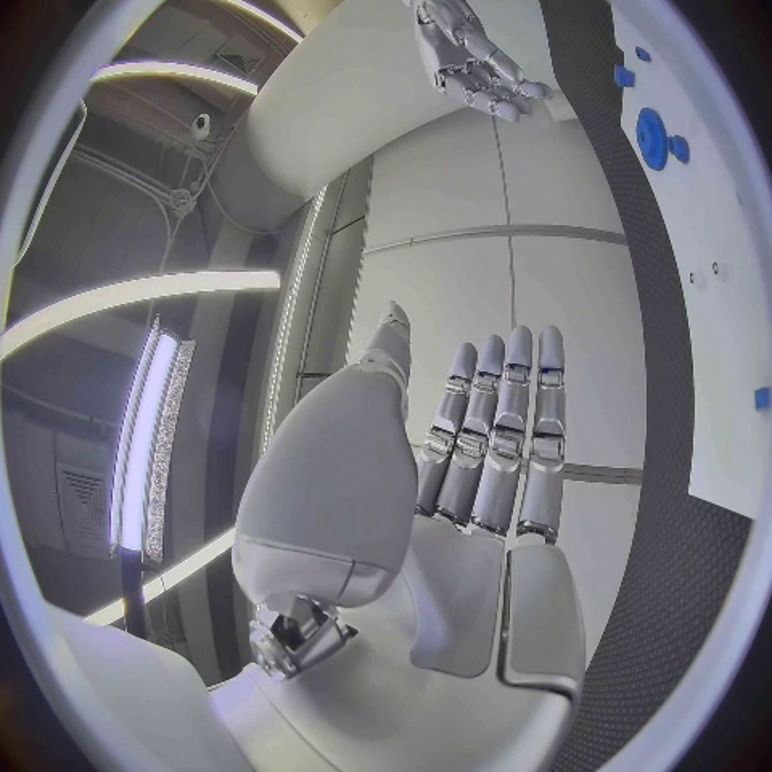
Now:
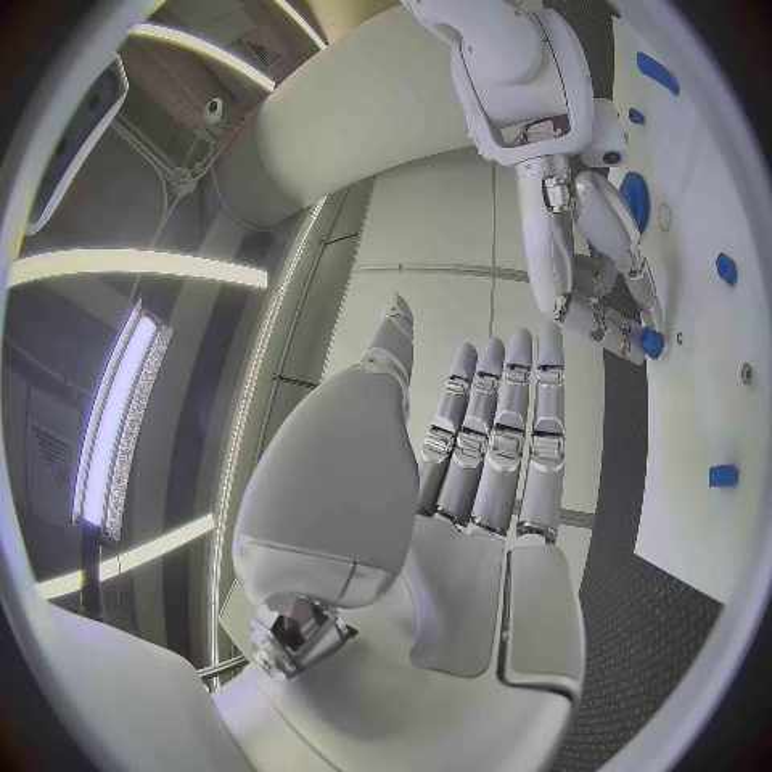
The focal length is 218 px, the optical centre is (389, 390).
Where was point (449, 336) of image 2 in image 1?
[471, 303]
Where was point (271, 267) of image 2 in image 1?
[281, 267]
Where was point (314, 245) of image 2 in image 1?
[320, 237]
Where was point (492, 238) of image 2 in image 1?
[503, 196]
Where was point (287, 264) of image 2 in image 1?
[296, 261]
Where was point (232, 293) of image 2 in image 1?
[247, 299]
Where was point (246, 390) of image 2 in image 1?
[272, 391]
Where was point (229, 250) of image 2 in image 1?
[237, 258]
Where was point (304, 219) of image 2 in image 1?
[308, 213]
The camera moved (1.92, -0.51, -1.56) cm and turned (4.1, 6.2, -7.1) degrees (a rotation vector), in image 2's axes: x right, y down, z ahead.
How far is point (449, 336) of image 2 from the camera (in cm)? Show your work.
Same point in image 1: (471, 303)
Lens distortion: too large to triangulate
Depth by eye ≈ 93.6 cm
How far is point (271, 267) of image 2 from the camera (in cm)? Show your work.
Same point in image 1: (281, 267)
Lens distortion: too large to triangulate
Depth by eye ≈ 157.8 cm
